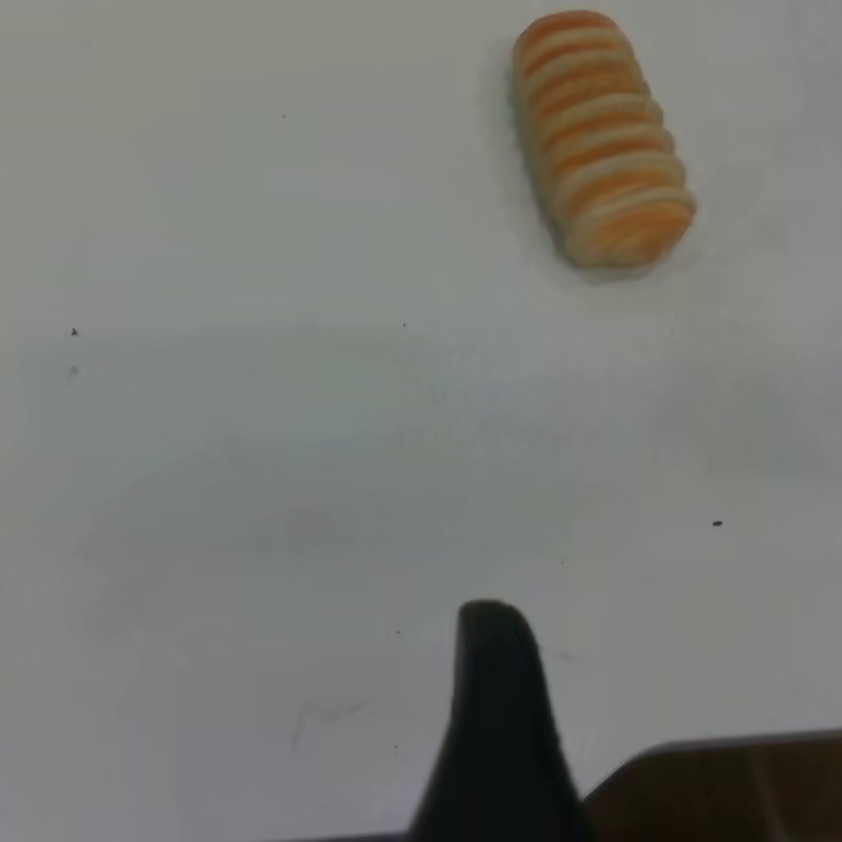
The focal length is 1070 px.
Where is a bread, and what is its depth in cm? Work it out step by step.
Pixel: (602, 135)
Opposite edges: (528, 168), (661, 115)
Size in the image = √((661 - 528)² + (168 - 115)²) = 143 px
Physical size ≈ 6.7 cm
Depth = focal length × physical size / size in the image = 1070 × 6.7 / 143 = 50.1 cm
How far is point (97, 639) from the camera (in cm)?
43.2
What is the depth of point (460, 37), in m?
0.59
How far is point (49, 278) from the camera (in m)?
0.51
